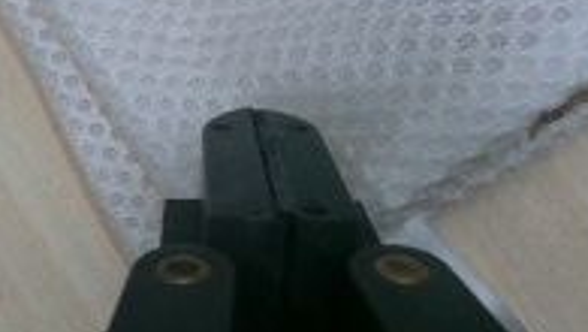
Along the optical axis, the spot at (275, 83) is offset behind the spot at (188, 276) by 0.043 metres.
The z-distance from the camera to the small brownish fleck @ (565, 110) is 0.120 metres.
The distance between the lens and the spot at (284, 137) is 0.086 metres.
